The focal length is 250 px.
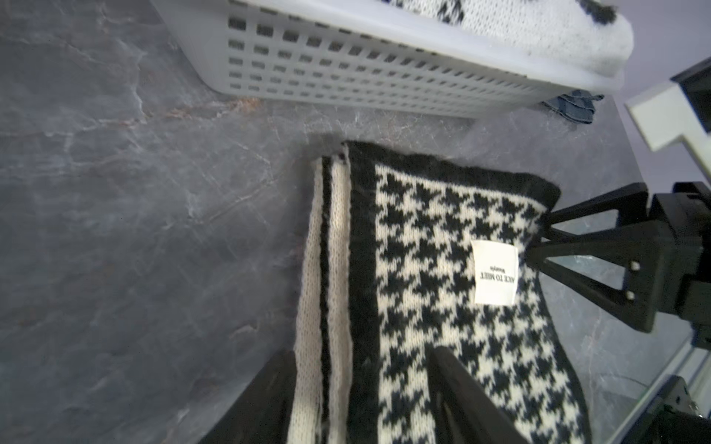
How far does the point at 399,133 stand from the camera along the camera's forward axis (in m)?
0.224

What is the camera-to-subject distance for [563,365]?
19.7 centimetres

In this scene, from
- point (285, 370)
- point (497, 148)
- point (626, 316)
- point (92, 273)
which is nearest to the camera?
point (285, 370)

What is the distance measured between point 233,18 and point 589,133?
21.08 inches

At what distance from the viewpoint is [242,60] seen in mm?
122

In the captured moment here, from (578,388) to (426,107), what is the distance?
0.795 ft

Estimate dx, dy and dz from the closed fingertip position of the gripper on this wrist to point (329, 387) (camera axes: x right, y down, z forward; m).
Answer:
(-0.014, 0.028, 0.029)

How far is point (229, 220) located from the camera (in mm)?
151

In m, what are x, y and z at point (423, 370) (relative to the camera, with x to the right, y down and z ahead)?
(0.039, 0.083, 0.146)

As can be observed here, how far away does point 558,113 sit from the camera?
0.371 metres

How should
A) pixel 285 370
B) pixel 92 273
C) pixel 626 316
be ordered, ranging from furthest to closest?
pixel 626 316, pixel 92 273, pixel 285 370

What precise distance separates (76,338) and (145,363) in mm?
30

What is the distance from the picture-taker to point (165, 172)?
142 millimetres

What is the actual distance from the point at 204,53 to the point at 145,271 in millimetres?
106

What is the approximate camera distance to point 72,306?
0.115m

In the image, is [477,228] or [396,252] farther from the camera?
[477,228]

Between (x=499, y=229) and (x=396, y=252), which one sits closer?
(x=396, y=252)

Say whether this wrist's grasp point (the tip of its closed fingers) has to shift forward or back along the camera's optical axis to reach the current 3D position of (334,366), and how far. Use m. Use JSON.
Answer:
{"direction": "forward", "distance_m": 0.030}

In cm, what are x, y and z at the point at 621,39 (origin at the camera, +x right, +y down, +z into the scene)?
(18.2, -11.6, 17.2)

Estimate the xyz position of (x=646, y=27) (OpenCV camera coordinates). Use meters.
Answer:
(0.562, -0.349, 0.484)

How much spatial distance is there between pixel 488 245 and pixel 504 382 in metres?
0.088

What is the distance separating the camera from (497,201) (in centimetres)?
20.0

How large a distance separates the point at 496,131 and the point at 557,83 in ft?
0.462

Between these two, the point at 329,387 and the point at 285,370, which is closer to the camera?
the point at 285,370

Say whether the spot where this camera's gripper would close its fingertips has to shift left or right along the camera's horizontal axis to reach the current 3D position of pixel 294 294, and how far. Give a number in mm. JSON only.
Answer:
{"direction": "left", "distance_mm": 40}

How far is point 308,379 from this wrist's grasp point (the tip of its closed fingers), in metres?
0.046

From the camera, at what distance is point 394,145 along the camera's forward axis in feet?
0.718
